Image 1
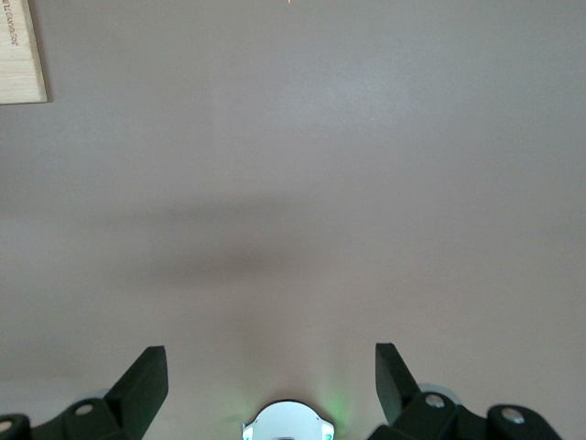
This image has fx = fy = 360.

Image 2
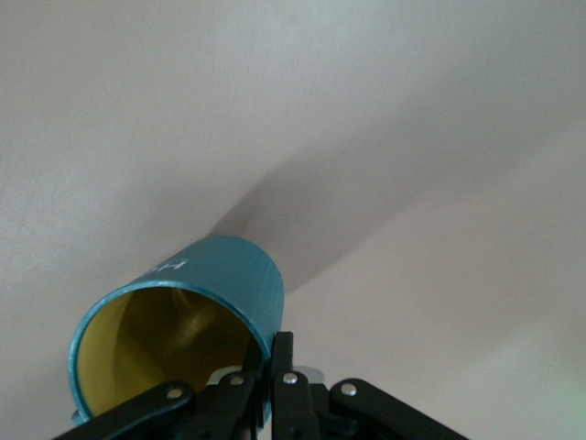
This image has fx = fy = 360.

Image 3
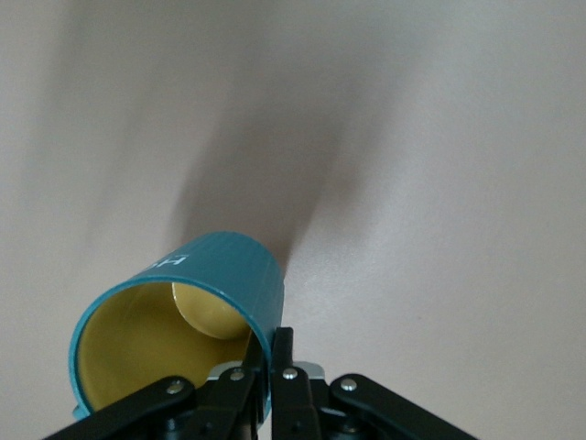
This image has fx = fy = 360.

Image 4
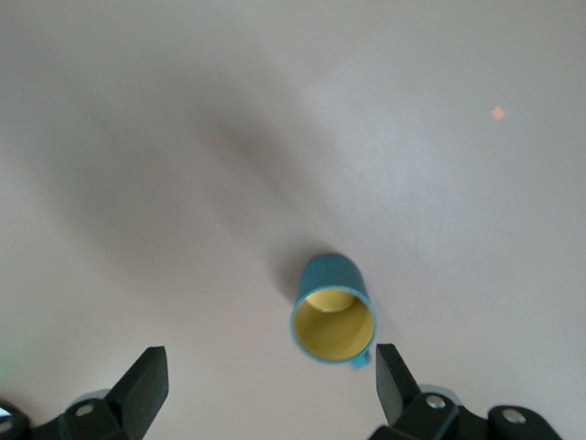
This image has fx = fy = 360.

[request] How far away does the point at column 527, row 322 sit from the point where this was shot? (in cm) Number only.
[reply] 40.3
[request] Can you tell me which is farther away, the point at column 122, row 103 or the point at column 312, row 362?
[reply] point at column 312, row 362
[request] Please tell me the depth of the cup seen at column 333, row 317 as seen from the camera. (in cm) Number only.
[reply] 39.0
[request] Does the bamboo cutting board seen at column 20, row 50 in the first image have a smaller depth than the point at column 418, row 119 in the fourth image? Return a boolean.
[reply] false
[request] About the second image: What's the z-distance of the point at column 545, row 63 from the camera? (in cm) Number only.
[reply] 23.0
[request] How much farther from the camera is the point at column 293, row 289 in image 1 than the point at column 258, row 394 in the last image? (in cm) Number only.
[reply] 20.0
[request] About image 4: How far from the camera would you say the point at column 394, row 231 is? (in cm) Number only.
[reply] 39.0
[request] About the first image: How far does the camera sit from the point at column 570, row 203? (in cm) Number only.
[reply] 61.7
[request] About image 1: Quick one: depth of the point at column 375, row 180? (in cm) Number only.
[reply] 61.1
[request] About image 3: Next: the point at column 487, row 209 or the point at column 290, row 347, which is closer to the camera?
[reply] point at column 290, row 347
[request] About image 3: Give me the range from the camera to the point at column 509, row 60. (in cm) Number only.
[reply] 21.9
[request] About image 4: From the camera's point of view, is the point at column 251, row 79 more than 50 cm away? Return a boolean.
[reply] false
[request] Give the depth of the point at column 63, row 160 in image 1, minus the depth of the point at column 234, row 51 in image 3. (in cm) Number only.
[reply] 38.0
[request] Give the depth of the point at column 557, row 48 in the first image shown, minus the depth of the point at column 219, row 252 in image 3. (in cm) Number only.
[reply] 39.4
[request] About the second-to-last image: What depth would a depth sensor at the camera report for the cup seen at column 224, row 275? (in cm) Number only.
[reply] 13.8
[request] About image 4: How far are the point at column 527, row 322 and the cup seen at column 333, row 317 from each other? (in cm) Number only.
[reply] 22.4
